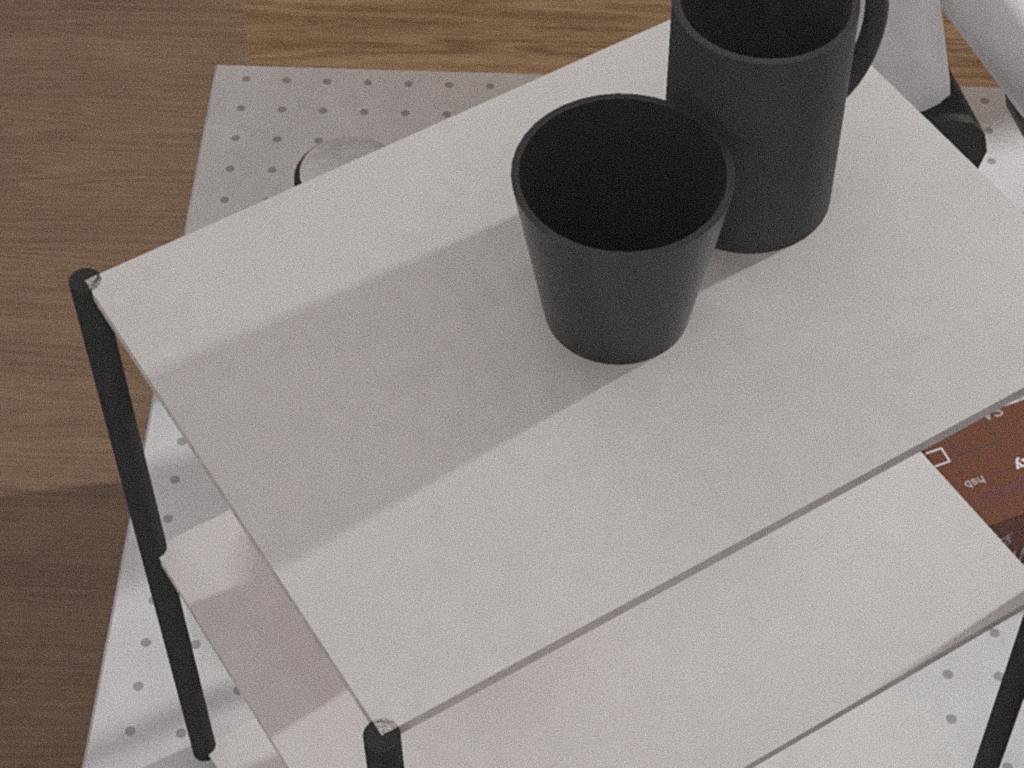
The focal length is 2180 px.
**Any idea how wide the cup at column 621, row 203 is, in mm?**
Approximately 79 mm

